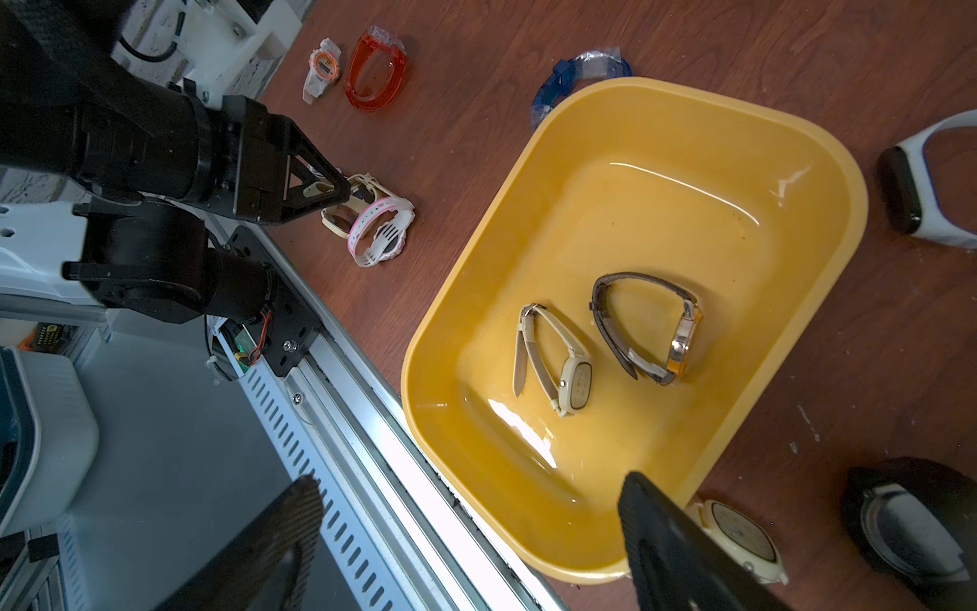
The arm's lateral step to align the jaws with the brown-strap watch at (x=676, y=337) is 109 millimeters to the right.
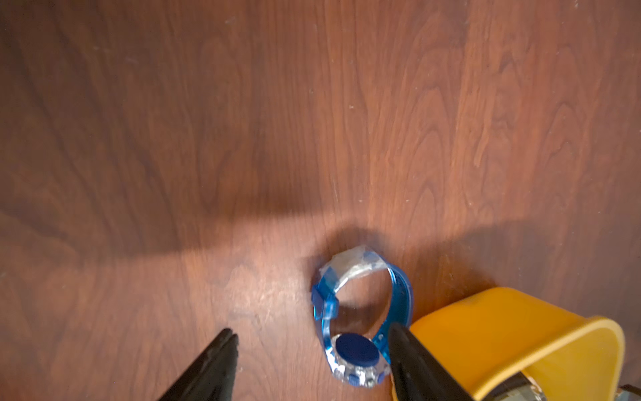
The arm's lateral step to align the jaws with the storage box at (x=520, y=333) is 128 millimeters to the right.
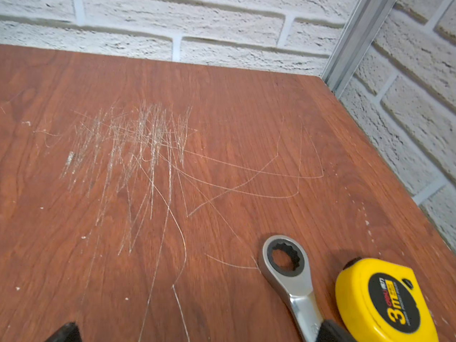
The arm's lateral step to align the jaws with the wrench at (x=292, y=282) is 63 millimeters to the right.
